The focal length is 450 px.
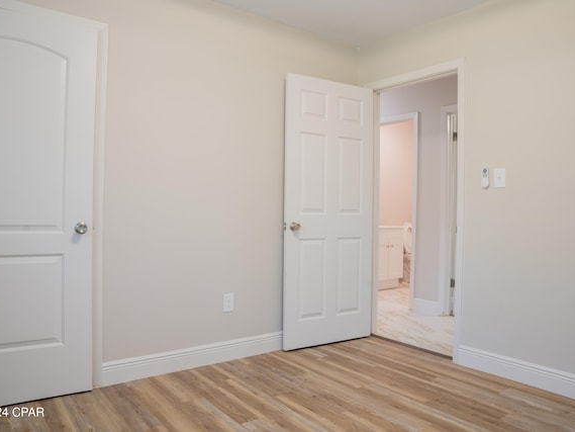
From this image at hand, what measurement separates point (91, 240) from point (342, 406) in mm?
1654

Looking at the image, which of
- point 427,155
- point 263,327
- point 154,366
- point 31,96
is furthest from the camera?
point 427,155

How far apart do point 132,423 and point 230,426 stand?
0.47m

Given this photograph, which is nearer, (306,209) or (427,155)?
(306,209)

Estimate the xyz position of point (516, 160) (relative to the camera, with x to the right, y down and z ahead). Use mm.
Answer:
(1442, -350, 2772)

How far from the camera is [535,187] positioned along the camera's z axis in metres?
2.69

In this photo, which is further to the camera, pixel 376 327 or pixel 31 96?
pixel 376 327

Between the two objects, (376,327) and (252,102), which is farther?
(376,327)

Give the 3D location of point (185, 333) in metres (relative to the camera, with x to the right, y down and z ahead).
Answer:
(-0.67, 0.77, 2.93)

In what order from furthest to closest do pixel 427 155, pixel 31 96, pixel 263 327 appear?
pixel 427 155, pixel 263 327, pixel 31 96

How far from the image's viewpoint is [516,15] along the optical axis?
277 centimetres

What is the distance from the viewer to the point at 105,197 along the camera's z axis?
8.59 ft

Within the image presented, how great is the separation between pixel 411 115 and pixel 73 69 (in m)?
3.54

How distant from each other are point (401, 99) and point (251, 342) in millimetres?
3267

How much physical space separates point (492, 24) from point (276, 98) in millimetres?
1544

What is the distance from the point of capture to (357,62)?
3.88m

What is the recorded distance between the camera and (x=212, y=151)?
303 centimetres

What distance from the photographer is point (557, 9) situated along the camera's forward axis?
2.59m

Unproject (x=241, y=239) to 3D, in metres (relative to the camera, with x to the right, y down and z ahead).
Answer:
(-0.33, 0.17, 3.17)

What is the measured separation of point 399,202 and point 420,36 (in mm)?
3556

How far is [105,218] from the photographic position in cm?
262

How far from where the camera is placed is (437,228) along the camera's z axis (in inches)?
183

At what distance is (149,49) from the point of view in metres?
2.76
